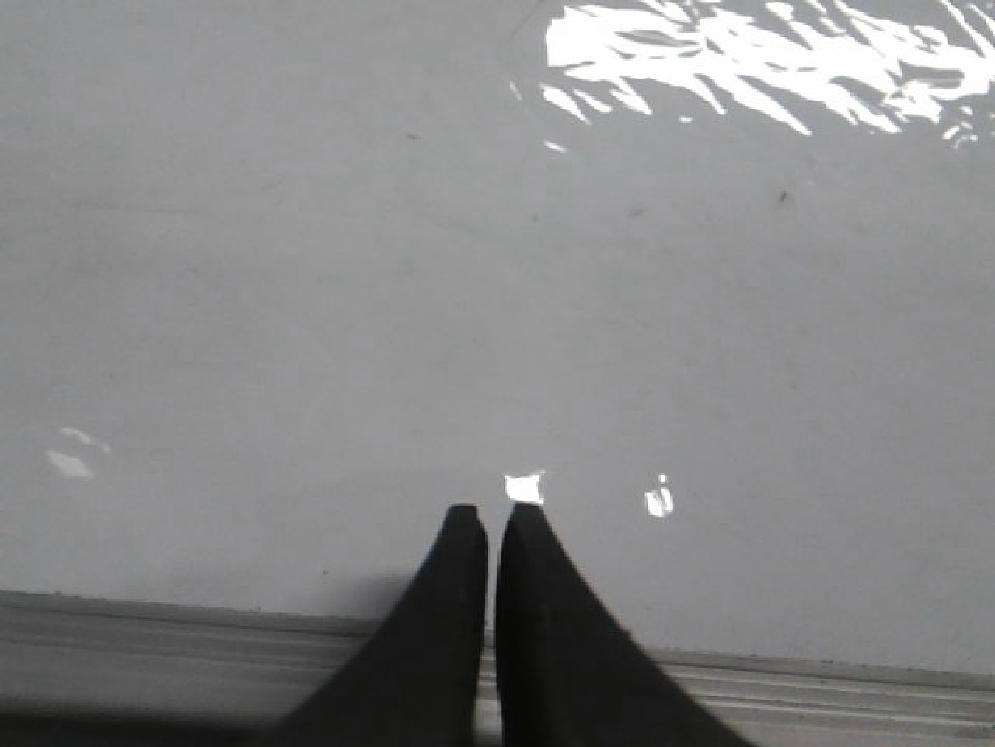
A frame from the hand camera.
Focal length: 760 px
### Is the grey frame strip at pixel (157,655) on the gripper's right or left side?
Left.

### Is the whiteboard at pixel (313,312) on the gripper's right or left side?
Left.

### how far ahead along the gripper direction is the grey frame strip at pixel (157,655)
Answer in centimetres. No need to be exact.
2 centimetres.

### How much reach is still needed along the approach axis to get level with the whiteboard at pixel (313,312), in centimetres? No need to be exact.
5 centimetres.

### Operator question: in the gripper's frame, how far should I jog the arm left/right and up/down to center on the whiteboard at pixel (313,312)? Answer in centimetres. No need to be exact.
Left 4 centimetres, then up 2 centimetres.

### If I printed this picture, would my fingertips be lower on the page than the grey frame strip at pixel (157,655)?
No.

